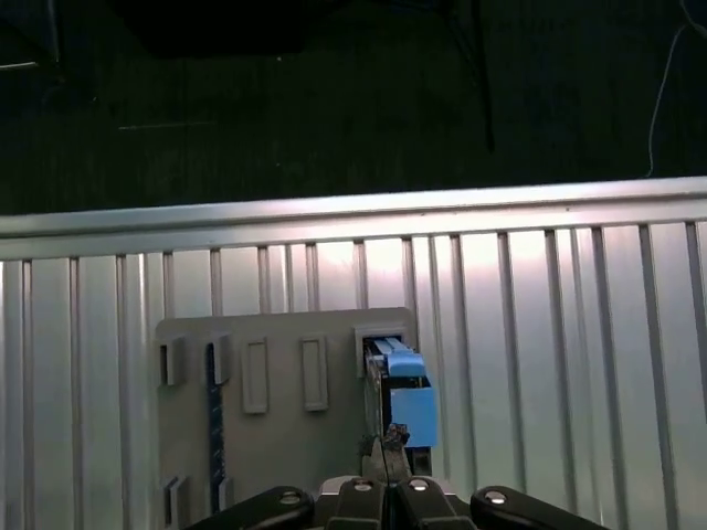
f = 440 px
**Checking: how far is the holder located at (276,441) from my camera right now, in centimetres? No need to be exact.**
34 centimetres.

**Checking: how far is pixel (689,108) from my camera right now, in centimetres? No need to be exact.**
119 centimetres.

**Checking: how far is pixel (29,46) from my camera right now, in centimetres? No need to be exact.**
97 centimetres.

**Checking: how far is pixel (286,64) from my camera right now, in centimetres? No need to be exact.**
118 centimetres.

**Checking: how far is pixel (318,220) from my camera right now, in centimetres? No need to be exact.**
36 centimetres.

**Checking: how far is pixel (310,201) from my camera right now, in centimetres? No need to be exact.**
36 centimetres.

